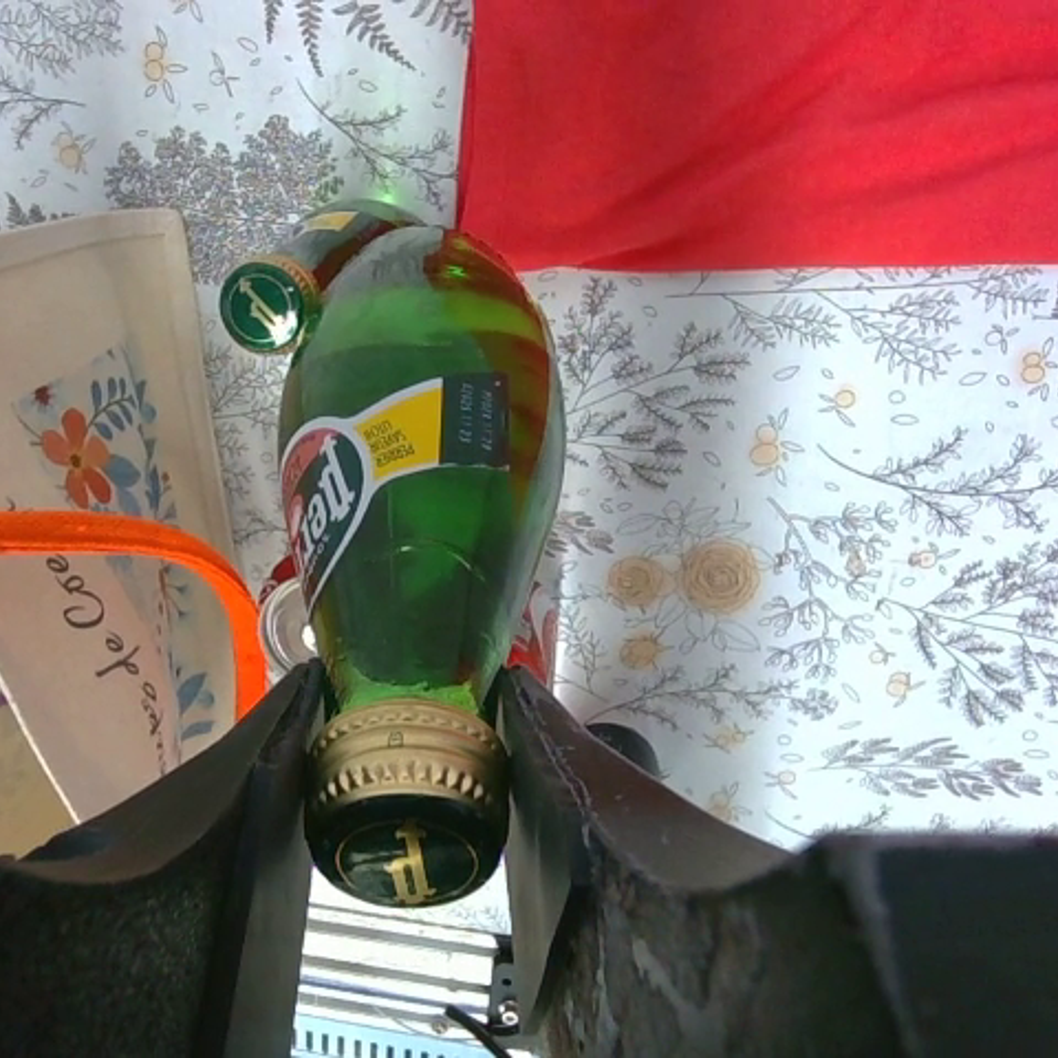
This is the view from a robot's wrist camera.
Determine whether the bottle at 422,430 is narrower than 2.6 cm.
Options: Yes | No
No
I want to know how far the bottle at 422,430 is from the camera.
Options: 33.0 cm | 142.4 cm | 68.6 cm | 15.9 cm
15.9 cm
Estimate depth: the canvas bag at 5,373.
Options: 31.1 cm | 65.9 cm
31.1 cm
